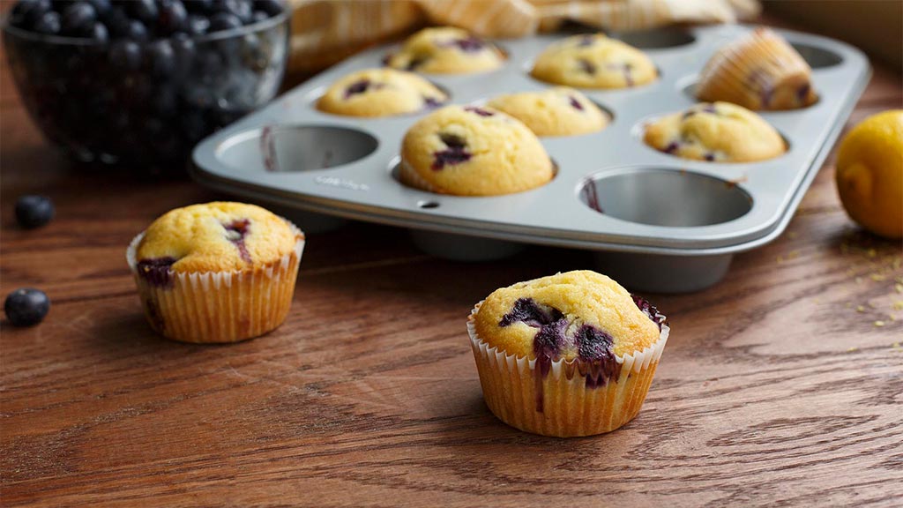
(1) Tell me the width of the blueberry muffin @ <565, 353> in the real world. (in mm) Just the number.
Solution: 64
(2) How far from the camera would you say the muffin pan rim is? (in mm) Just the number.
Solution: 635
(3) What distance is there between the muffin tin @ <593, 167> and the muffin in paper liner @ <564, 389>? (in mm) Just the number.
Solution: 180
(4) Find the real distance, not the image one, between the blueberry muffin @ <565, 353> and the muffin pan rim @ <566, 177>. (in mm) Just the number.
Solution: 160
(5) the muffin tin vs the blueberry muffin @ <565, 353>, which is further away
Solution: muffin tin
